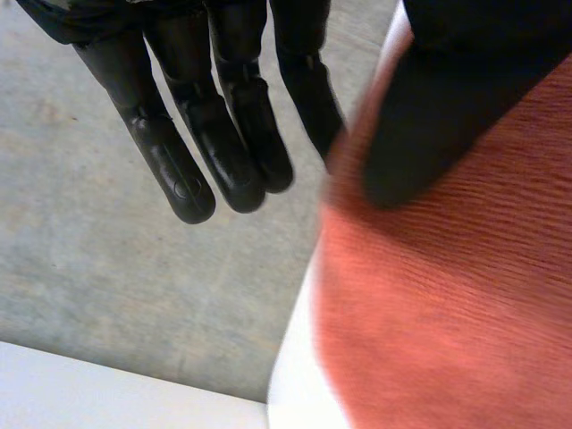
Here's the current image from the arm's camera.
Operator: Between the point at 188,280 and the point at 365,57, how far is it in m? Roughly is fine.
Robot: 0.42 m.
Operator: Report the depth value at the point at 217,278. Measure in m. Roughly is fine.
Robot: 0.52 m.
Operator: Where along the depth axis is the point at 198,412, counting from the camera in m? Roughly is fine.
Robot: 0.46 m.
Operator: Measure the straight-line distance from the point at 198,412 to the point at 217,278. Measure in m. Roughly is fine.
Robot: 0.18 m.
